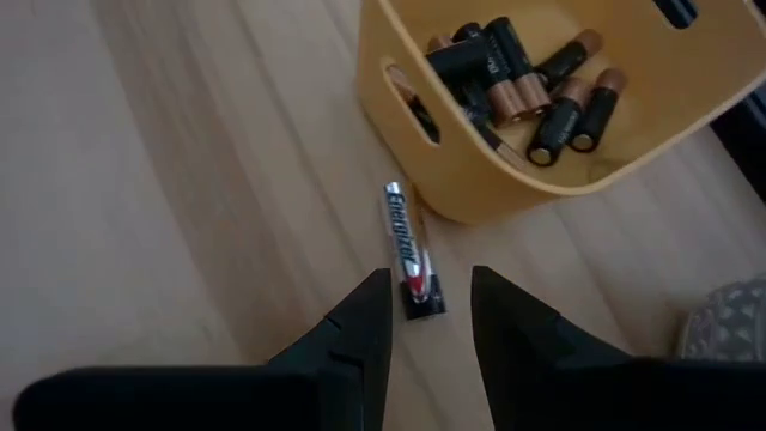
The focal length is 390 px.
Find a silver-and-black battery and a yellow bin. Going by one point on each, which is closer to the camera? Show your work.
Silver-and-black battery: pixel (419, 285), depth ~ 13.2 cm
Yellow bin: pixel (695, 66), depth ~ 16.8 cm
Comparison: 13.2 < 16.8
Closer: silver-and-black battery
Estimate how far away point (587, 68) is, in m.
0.195
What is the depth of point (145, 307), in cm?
11.8
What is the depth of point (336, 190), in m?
0.147
